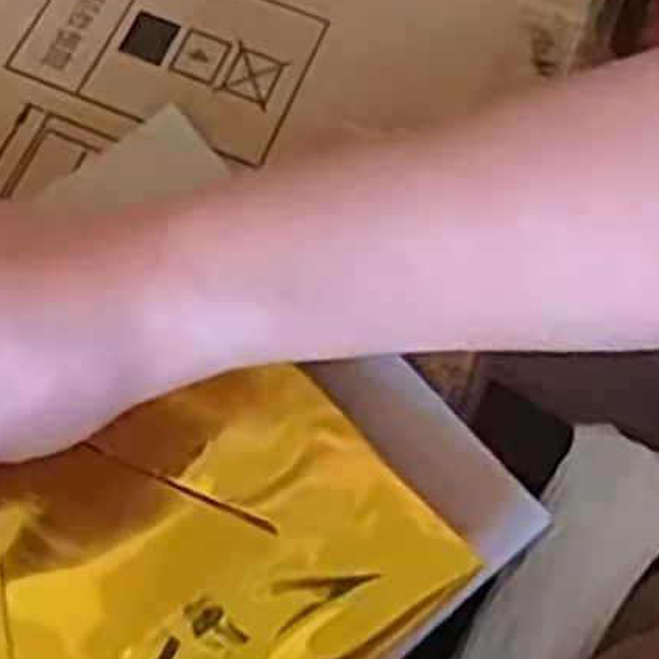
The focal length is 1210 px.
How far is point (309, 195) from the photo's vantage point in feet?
0.975

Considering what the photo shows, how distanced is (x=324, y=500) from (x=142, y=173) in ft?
0.383

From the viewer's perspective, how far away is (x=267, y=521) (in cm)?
31.7

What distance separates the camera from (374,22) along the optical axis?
0.408 m

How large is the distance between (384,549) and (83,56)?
0.183 metres

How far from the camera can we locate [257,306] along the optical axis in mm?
293

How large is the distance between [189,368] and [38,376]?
0.037 meters

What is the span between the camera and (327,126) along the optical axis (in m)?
0.389

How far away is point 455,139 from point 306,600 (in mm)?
119

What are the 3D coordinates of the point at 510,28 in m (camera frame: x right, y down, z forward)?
(0.063, -0.104, 0.419)

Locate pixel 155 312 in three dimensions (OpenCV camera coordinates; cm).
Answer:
(-4.1, -0.4, 28.6)

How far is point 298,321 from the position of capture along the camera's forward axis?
0.298m

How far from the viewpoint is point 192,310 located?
0.948 ft

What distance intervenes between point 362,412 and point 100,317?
96 millimetres

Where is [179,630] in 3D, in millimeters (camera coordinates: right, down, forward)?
(-37, 71, 303)

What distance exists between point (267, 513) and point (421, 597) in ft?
0.139

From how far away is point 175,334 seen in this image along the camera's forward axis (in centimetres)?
28.9

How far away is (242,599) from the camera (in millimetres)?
308
